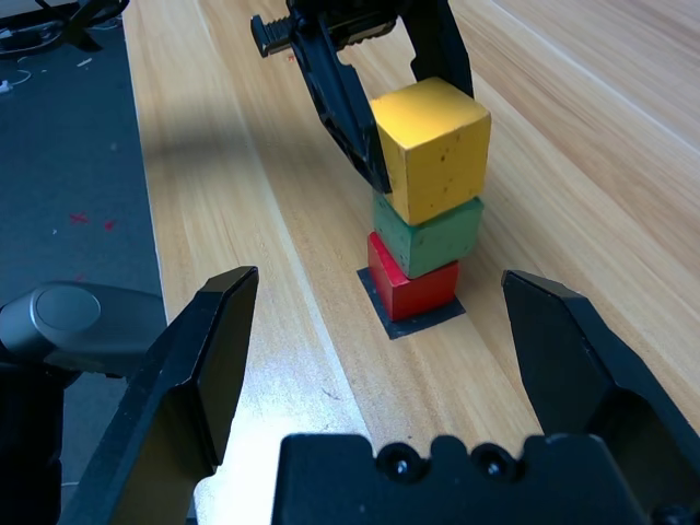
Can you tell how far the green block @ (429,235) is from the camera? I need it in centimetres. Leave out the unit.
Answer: 20.6
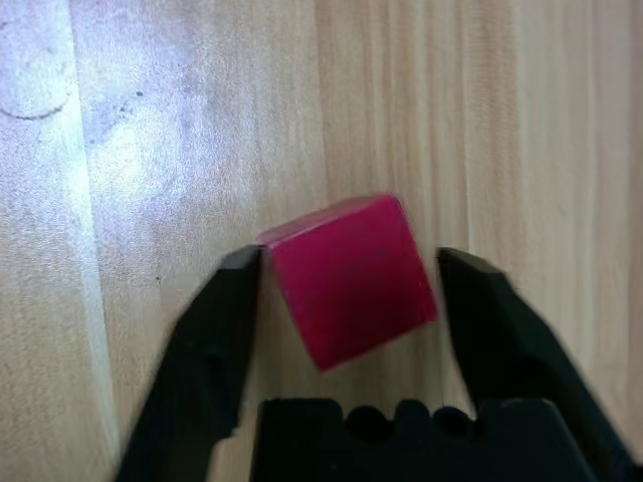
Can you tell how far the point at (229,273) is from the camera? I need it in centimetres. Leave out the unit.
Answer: 10.1
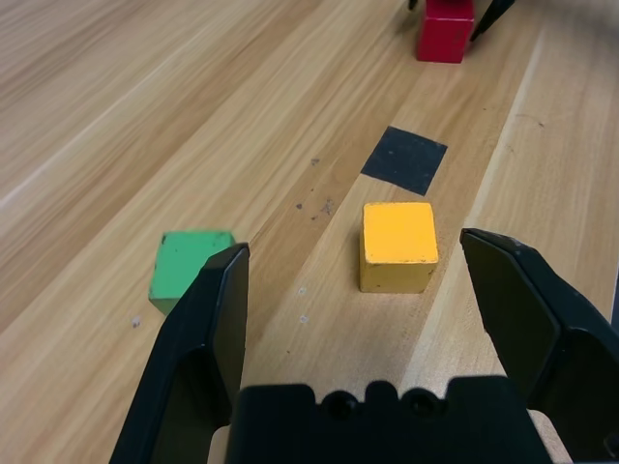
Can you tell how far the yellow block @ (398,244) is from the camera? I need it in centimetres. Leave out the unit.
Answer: 20.9
